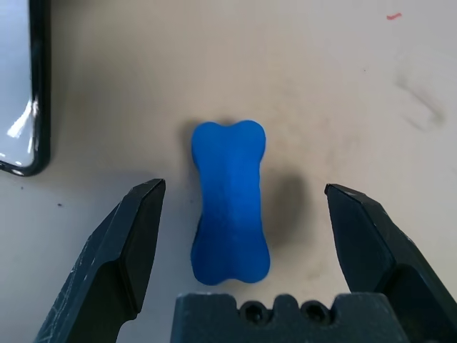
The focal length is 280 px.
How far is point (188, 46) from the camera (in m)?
0.14
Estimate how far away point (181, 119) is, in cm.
13.8
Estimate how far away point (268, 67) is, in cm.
14.5
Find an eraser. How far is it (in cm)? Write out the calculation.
Location: (230, 203)
Edges: (225, 125), (231, 278)
Size in pixels = sqrt((231 - 225)^2 + (278 - 125)^2) = 153 px
Actual size ≈ 6.4 cm
Distance from the camera = focal length * actual size / size in pixels = 280 * 6.4 / 153 = 11.7 cm
